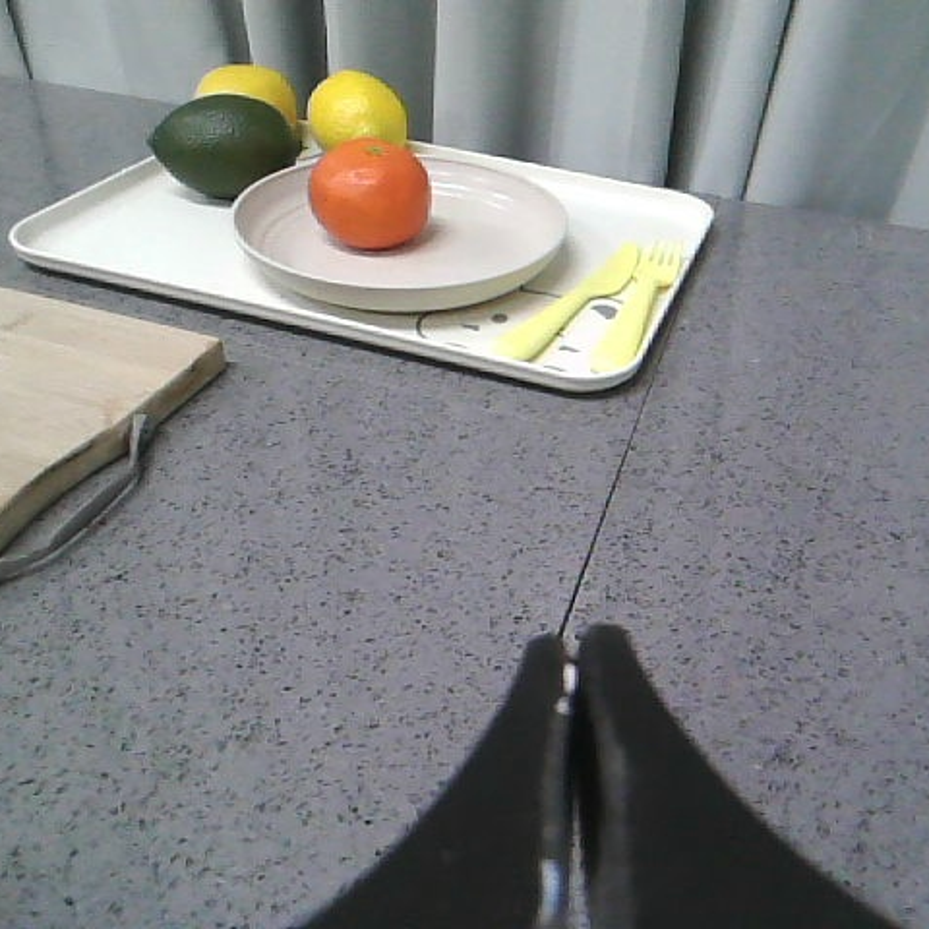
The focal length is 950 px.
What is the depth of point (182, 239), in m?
0.586
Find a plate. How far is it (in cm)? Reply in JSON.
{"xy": [494, 231], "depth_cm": 62.2}
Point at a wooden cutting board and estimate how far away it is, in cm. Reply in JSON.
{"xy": [57, 376], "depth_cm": 43.5}
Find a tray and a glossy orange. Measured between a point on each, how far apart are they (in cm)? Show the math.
Tray: at (134, 231), depth ≈ 58.9 cm
Glossy orange: at (370, 198), depth ≈ 55.2 cm
Gap in the image plane ≈ 15.2 cm
Depth gap = 58.9 - 55.2 = 3.7 cm
Straight-line distance = sqrt(gap in the image plane^2 + depth gap^2) = sqrt(15.2^2 + 3.7^2) = 15.6 cm
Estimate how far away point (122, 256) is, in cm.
56.2
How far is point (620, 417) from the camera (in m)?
0.471
